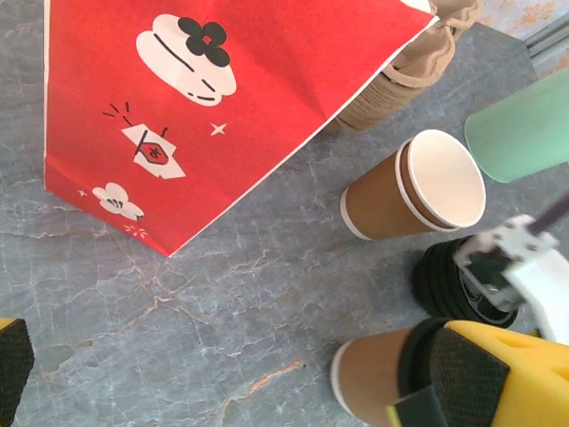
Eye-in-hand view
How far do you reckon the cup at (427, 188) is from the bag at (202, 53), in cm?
~25.7cm
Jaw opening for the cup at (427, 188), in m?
~0.079m
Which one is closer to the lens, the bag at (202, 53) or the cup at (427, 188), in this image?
the bag
